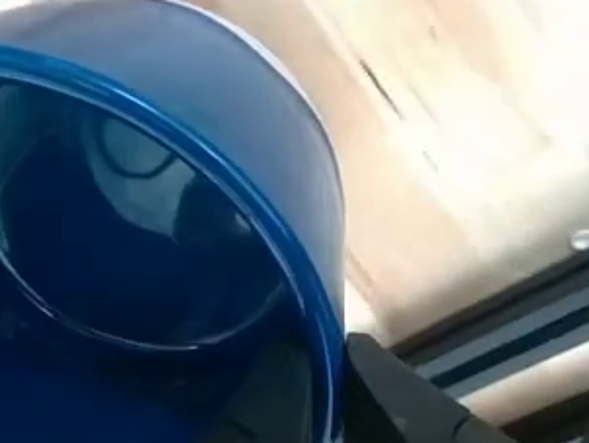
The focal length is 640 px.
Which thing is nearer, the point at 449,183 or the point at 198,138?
the point at 198,138

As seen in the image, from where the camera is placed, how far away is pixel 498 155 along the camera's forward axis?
0.210 meters

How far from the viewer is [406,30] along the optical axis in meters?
0.198

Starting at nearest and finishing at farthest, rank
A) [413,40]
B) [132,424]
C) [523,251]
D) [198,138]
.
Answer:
[198,138] → [132,424] → [413,40] → [523,251]

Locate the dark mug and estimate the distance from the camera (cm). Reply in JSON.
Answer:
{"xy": [28, 244], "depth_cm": 14.8}

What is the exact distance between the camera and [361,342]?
3.98 inches

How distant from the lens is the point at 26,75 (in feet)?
0.255

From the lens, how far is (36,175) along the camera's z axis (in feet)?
0.475

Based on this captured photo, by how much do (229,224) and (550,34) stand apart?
116 mm

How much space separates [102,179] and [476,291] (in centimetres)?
14.2

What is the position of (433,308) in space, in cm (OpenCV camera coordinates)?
(5.1, 3.2, 23.6)

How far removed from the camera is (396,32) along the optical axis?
0.653 ft

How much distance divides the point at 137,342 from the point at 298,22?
0.110 m

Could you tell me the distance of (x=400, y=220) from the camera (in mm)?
224

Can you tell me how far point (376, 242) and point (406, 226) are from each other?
0.039 feet

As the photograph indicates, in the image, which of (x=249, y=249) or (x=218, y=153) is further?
(x=249, y=249)

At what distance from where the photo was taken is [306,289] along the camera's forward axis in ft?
0.291

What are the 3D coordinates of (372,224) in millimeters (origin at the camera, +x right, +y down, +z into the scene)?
(27, 1, 226)
